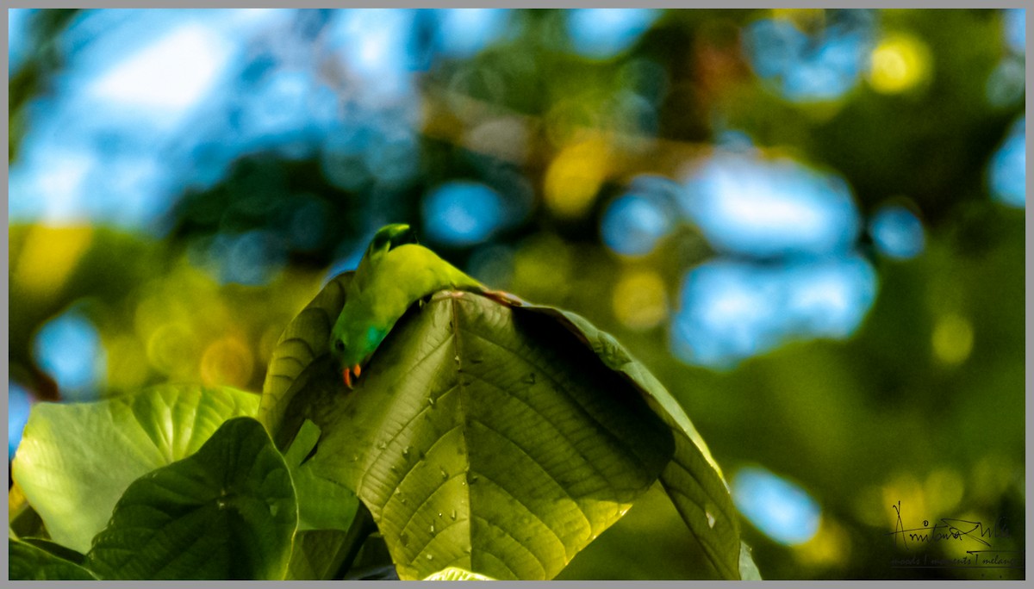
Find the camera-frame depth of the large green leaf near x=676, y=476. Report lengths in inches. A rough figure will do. The large green leaf near x=676, y=476 sits about 24 inches away.
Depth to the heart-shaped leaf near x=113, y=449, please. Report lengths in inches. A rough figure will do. It's about 29 inches away.
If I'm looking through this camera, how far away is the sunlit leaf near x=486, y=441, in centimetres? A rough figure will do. The camera is 60 centimetres from the sunlit leaf near x=486, y=441.
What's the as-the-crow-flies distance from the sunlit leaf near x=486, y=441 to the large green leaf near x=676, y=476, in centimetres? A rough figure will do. Best guess: 10 centimetres.
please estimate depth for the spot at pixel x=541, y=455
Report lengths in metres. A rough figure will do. 0.60 metres or so.
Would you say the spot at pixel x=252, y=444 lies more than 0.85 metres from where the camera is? no
